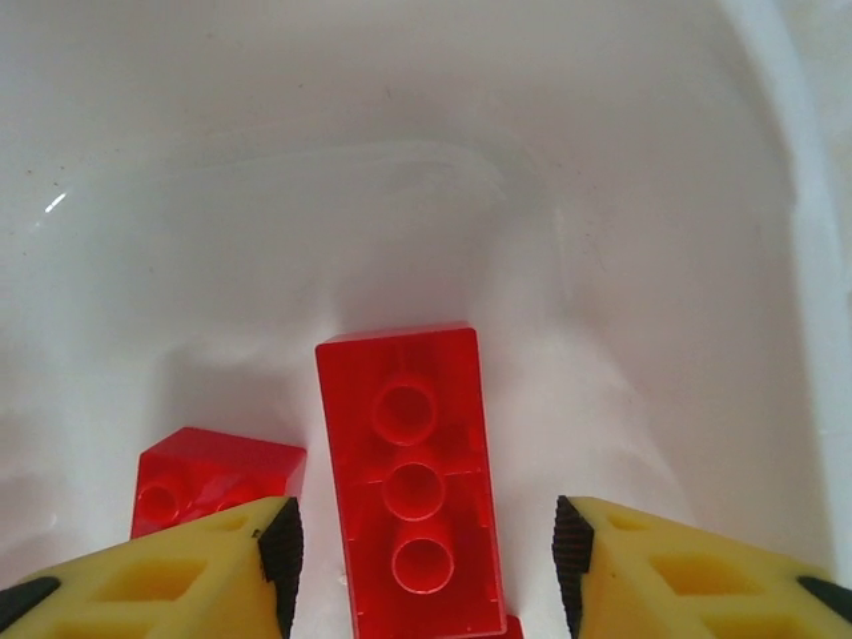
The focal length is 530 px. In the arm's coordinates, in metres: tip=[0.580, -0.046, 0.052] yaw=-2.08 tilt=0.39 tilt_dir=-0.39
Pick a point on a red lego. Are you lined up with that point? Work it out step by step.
Red lego: at (401, 392)
Going straight down, the gripper lands at: (432, 497)
Error right in the image ≈ -0.006 m
Error up in the image ≈ 0.022 m
Image right, in the arm's axes = (cos(yaw), sin(yaw)) = (cos(-2.08), sin(-2.08)) = (-0.487, -0.873)
Image up, in the arm's axes = (-sin(yaw), cos(yaw)) = (0.873, -0.487)
Move = error right × image right + error up × image up = -0.006 × (-0.487, -0.873) + 0.022 × (0.873, -0.487) = (0.022, -0.005) m
Goal = tip + move = (0.580, -0.046) + (0.022, -0.005) = (0.602, -0.051) m
Distance to move = √(0.022² + (-0.005)²) = 0.023 m
Lined up (within 0.02 m)? 0.023 ≥ 0.02, so no
